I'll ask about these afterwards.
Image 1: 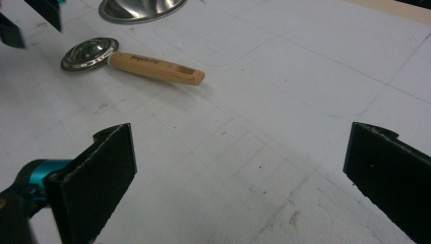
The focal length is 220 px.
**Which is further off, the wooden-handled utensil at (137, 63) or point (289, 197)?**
wooden-handled utensil at (137, 63)

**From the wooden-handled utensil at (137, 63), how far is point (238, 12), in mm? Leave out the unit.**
173

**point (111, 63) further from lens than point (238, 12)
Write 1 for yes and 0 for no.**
0

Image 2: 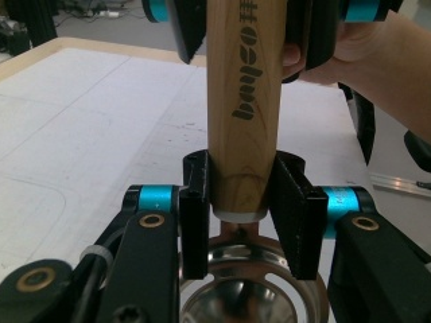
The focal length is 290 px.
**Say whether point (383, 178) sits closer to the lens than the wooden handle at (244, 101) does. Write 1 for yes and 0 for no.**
0

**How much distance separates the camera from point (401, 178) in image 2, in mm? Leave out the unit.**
1333

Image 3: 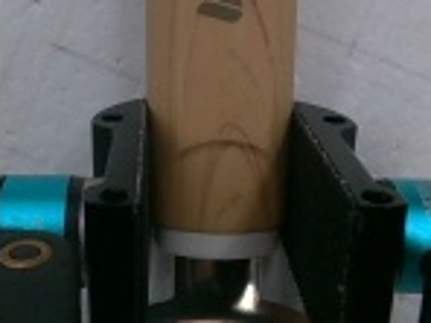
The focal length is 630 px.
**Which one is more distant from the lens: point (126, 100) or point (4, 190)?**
point (126, 100)

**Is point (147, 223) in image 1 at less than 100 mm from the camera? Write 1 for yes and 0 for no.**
0

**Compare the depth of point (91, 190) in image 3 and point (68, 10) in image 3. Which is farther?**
point (68, 10) in image 3

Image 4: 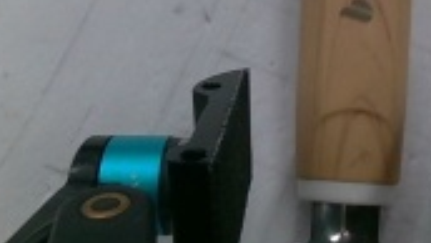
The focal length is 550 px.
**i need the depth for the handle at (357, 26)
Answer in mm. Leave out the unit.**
103

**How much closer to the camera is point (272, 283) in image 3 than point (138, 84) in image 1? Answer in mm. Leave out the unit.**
142

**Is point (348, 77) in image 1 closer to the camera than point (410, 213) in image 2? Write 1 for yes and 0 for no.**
1

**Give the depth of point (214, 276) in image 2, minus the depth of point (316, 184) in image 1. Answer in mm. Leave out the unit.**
-66

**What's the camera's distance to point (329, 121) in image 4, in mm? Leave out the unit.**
103

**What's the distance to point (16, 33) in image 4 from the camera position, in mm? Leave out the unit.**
130

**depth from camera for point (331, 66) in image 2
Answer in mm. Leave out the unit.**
253

